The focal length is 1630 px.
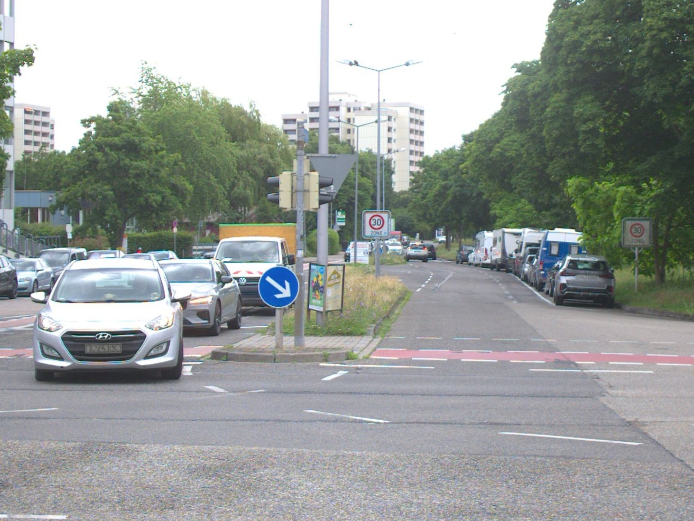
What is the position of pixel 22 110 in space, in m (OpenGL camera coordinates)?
(-6.69, 3.06, -33.45)

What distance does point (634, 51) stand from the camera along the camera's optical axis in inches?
1750

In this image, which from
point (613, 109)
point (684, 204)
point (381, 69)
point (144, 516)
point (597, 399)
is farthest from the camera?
point (381, 69)

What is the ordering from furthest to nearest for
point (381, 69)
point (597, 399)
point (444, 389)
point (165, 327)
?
point (381, 69) → point (165, 327) → point (444, 389) → point (597, 399)

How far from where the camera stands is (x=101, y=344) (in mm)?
19303

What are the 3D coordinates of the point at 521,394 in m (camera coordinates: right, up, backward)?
(1.87, -1.43, -17.45)

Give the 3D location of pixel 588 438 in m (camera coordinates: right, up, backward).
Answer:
(1.91, -1.40, -12.90)

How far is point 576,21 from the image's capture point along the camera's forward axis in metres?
45.8

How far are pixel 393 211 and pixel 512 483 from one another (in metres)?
45.7

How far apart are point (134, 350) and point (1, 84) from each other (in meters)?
15.4

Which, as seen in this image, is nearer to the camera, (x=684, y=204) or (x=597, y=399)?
(x=597, y=399)

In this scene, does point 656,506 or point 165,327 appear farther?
point 165,327

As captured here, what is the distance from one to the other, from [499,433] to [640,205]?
42.8 metres

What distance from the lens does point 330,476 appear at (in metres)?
10.5

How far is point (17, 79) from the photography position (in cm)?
3329

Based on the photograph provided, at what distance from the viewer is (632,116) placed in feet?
165

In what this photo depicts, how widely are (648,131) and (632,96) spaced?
57.3 inches

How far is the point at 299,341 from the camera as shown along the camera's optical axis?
87.0 feet

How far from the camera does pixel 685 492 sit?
987 centimetres

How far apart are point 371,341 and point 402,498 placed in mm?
17455

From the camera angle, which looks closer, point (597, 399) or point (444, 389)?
point (597, 399)

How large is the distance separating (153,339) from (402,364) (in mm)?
3885

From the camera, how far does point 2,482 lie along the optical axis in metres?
10.1
